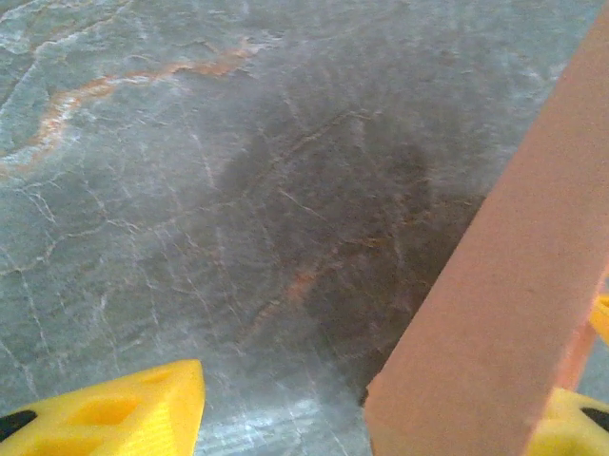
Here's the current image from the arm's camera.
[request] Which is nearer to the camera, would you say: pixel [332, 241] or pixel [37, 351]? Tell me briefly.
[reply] Going with pixel [37, 351].
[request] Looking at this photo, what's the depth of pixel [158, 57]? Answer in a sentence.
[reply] Its depth is about 5.4 inches.
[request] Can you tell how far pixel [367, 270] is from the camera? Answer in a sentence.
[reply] I'd estimate 7.6 inches.
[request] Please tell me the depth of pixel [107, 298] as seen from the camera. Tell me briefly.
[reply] Maybe 5.3 inches.
